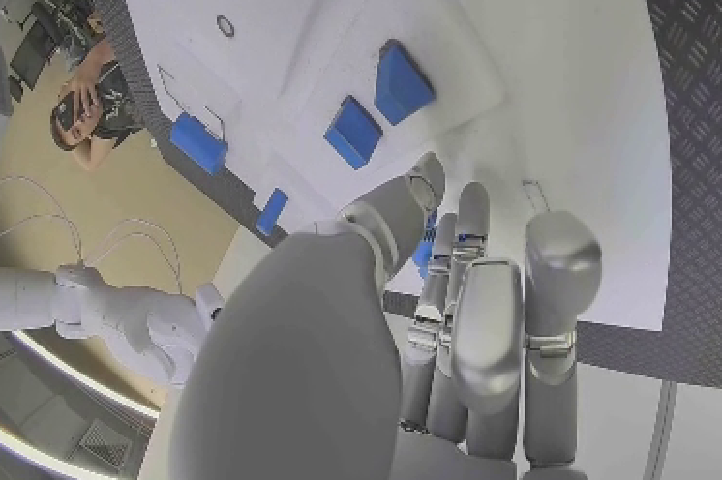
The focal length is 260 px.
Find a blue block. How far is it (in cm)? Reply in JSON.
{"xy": [403, 88], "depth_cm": 8.2}
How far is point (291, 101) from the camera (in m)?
0.141
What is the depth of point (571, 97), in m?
0.066
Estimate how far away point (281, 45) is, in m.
0.101
